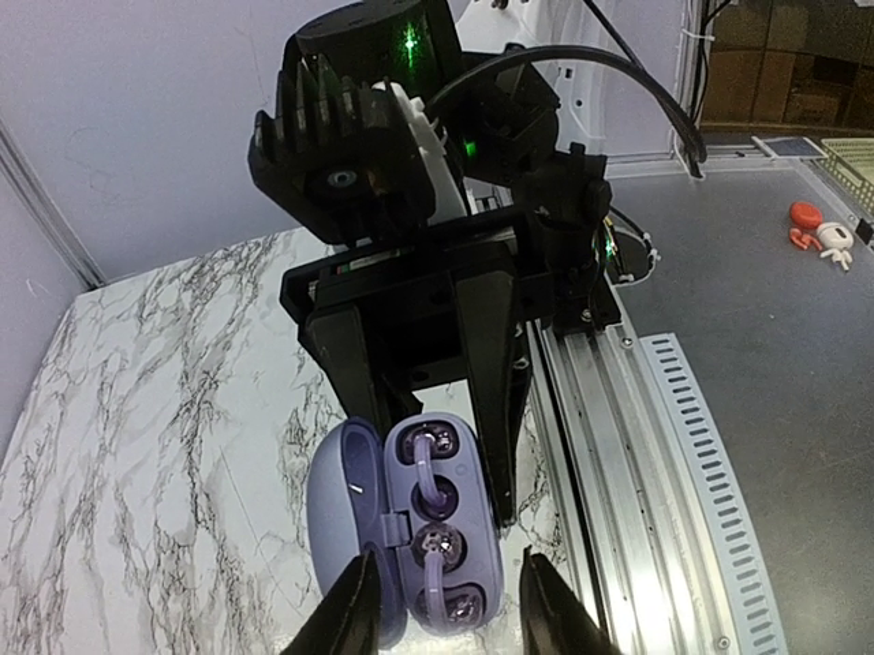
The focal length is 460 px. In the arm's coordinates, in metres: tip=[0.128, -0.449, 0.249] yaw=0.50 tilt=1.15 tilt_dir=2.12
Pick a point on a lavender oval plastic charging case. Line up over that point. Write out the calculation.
Lavender oval plastic charging case: at (439, 556)
Going straight down, the gripper lands at: (460, 590)
Error right in the picture ≈ -0.005 m
Error up in the picture ≈ 0.008 m
Picture right, in the arm's axes = (cos(yaw), sin(yaw)) = (cos(0.50), sin(0.50)) = (0.878, 0.479)
Picture up, in the arm's axes = (-sin(yaw), cos(yaw)) = (-0.479, 0.878)
Move = error right × picture right + error up × picture up = -0.005 × (0.878, 0.479) + 0.008 × (-0.479, 0.878) = (-0.008, 0.005) m
Goal = tip + move = (0.128, -0.449) + (-0.008, 0.005) = (0.120, -0.444) m
Length of the move = √((-0.008)² + 0.005²) = 0.009 m
Already lined up (within 0.02 m)? 0.009 < 0.02, so yes
